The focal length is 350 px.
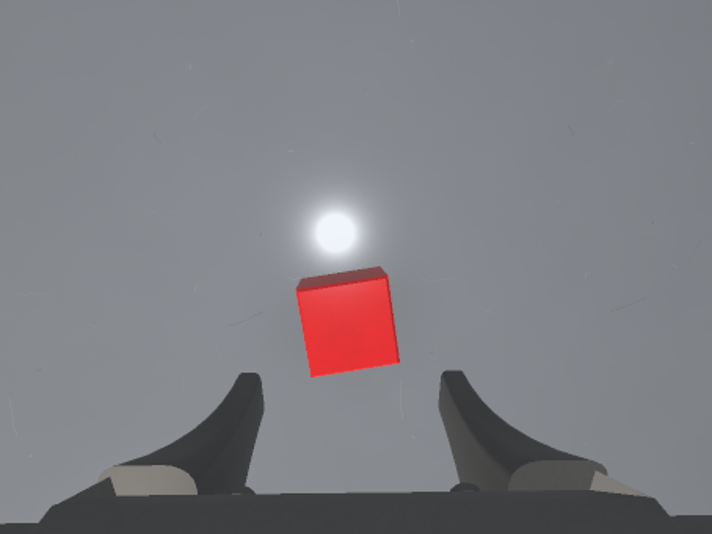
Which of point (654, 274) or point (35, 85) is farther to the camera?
point (654, 274)

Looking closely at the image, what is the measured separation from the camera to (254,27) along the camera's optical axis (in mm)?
169

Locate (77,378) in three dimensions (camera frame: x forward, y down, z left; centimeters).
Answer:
(18.7, 6.0, 15.0)

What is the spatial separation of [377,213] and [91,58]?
157 mm

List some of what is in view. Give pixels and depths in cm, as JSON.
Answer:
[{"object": "block", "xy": [347, 321], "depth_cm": 16.0}]

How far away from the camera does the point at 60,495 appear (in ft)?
0.643

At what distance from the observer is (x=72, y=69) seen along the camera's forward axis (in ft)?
0.544

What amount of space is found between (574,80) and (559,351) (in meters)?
0.145

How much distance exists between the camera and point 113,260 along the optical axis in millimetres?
180

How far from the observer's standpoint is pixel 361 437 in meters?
0.202

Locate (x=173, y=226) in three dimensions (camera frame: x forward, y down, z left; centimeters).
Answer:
(17.9, -2.1, 9.4)

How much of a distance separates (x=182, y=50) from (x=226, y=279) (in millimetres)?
114

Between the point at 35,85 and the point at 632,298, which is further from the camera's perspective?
the point at 632,298

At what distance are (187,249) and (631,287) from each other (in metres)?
0.242

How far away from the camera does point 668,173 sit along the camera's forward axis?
0.630 feet

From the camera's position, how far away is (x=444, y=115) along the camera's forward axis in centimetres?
18.0

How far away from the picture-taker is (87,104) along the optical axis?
0.552 feet
